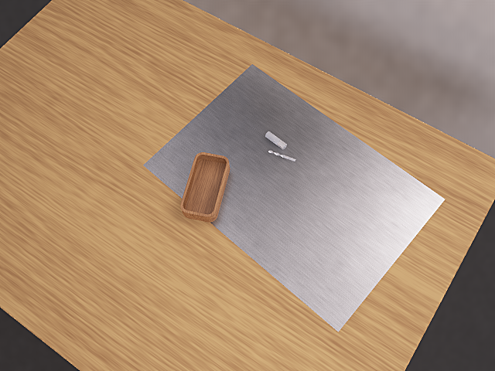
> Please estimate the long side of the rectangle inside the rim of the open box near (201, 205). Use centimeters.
12.8 cm
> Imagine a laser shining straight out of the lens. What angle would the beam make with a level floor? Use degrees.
65°
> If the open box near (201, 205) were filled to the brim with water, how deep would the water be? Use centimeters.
2.5 cm
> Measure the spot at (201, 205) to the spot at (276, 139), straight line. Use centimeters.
21.3 cm
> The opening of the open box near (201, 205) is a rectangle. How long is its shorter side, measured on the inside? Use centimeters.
6.3 cm
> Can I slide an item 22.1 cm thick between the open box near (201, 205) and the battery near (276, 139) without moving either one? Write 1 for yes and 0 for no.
0
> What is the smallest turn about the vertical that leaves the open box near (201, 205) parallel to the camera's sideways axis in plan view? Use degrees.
77°
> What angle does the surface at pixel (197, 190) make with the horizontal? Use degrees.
0°
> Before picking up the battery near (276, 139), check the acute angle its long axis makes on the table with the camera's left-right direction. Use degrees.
42°
